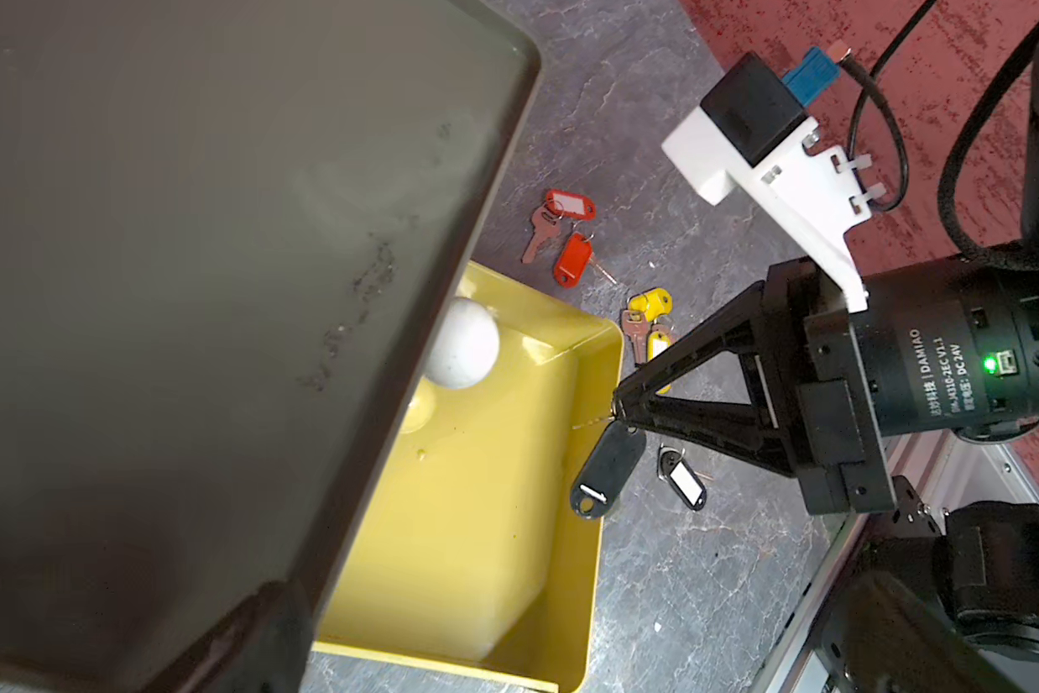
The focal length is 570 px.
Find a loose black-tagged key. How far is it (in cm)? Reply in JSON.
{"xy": [682, 481], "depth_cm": 43.0}
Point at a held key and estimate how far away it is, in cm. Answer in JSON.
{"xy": [607, 469], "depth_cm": 26.3}
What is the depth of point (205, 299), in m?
0.130
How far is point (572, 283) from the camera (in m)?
0.449
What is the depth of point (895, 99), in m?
0.623
